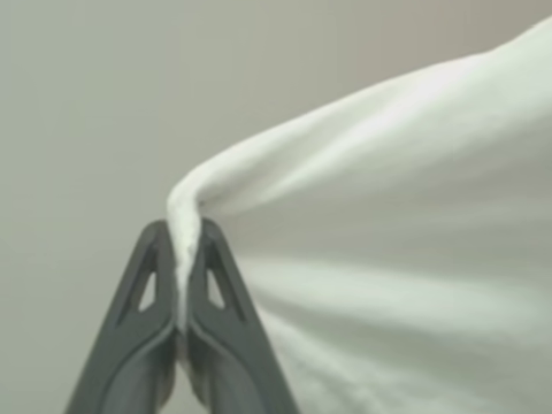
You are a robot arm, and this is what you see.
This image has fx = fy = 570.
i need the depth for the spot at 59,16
241 mm

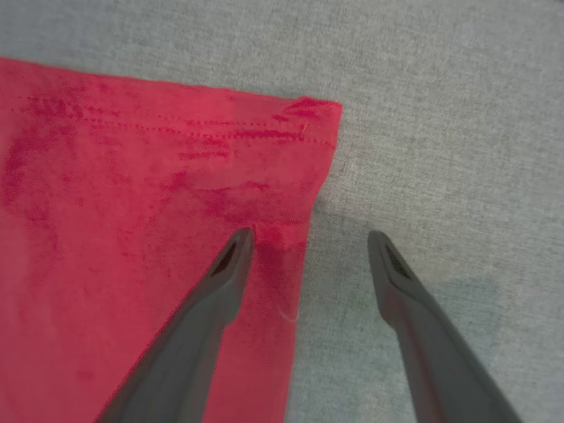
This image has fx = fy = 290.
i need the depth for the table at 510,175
107 mm

